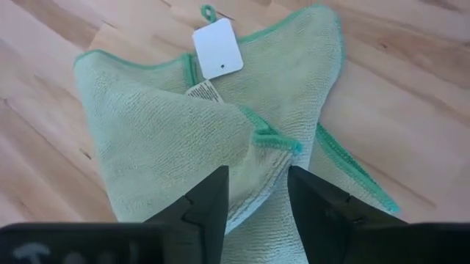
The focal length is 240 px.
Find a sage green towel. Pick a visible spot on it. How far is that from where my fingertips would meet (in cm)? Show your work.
Where the fingertips would meet: pixel (259, 173), depth ~ 10.9 cm
Sage green towel: pixel (169, 125), depth ~ 16.2 cm
Forward = object depth - fingertip depth = 16.2 - 10.9 = 5.3 cm
Right of the fingertips ~ -5.6 cm
Down from the fingertips ~ -2.4 cm
Total distance = sqrt(forward**2 + right**2 + down**2) = sqrt(5.3**2 + (-5.6)**2 + (-2.4)**2) = 8.1 cm
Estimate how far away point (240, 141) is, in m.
0.152
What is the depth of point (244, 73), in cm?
19.6
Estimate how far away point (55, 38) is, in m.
0.261
